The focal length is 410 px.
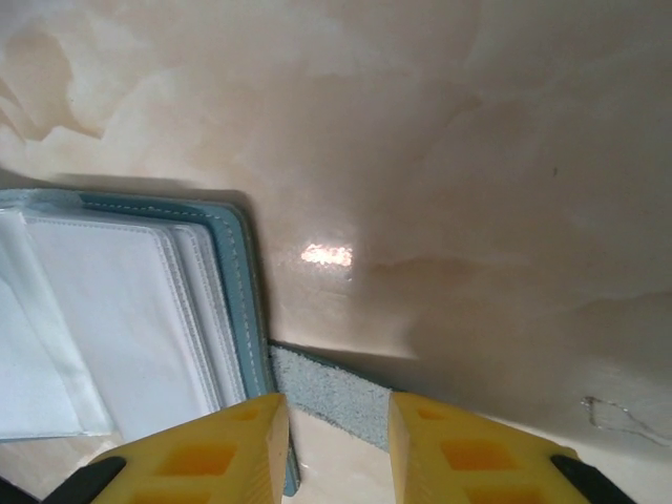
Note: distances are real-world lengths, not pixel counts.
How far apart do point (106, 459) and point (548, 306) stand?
0.261ft

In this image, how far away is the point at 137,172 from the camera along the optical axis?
0.354 ft

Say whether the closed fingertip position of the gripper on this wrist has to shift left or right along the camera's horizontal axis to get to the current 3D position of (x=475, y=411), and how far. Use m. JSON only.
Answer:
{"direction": "right", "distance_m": 0.032}

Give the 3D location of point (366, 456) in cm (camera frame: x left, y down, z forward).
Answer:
(-0.9, 5.8, 11.9)

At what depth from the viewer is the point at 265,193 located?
0.09 m

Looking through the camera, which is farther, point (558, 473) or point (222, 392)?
point (222, 392)

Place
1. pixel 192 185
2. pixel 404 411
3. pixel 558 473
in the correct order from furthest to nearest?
pixel 192 185 → pixel 404 411 → pixel 558 473

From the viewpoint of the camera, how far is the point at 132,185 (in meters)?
0.11

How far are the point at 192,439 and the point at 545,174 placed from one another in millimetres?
74

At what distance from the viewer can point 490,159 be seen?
2.76 inches

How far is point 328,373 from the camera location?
0.11m

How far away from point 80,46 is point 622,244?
12.2 centimetres

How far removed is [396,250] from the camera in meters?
0.09

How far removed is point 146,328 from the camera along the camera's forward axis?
0.381 ft

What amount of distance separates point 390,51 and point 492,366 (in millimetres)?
66

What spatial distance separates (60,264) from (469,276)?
11.4cm

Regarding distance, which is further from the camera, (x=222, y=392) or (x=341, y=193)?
(x=222, y=392)

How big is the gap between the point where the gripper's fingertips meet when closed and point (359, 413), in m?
0.02

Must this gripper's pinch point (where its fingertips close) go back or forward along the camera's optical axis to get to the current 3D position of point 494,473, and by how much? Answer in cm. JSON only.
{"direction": "back", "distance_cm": 3.4}

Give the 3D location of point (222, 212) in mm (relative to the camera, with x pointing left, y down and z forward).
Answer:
(27, -10, 96)

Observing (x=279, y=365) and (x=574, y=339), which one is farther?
(x=279, y=365)

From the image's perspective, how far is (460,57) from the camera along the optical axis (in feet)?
0.21

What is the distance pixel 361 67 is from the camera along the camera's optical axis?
0.238ft

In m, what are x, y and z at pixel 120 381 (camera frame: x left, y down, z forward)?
(0.072, 0.042, 0.137)

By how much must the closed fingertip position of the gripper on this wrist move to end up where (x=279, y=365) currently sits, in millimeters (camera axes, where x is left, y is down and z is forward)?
(16, -5, 22)

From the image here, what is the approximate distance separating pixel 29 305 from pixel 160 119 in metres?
0.09

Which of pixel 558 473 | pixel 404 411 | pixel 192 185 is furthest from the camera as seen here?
pixel 192 185
